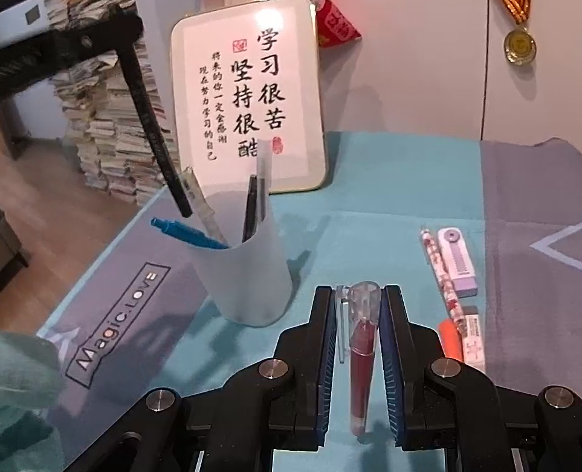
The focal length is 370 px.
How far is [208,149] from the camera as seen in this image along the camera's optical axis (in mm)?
451

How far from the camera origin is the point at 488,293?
282mm

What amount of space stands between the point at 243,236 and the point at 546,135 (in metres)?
0.577

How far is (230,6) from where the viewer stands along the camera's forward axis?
1.288 ft

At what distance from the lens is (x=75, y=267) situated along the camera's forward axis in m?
1.283

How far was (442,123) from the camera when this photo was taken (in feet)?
2.084

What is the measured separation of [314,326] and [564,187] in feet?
1.343

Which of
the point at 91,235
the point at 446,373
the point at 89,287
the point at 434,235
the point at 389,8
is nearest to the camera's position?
the point at 446,373

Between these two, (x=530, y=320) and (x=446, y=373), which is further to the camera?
(x=530, y=320)

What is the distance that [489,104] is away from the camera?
1.847 ft

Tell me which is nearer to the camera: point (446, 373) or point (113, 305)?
point (446, 373)

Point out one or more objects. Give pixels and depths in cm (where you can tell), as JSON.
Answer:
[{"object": "patterned pen", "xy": [442, 274], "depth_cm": 29.5}, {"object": "red pen", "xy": [362, 362]}, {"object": "worktop", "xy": [396, 187], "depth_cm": 41.6}, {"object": "translucent pen cup", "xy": [246, 271], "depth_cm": 26.9}]

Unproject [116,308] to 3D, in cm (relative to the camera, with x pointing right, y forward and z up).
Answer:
(-18.5, 35.7, -7.8)

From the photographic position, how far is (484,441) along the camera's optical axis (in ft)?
0.175

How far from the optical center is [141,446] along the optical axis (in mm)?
60

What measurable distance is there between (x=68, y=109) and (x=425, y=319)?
65.80 inches

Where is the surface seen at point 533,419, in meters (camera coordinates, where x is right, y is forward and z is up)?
(0.048, 0.059, -0.041)

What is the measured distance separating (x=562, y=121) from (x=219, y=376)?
2.148ft
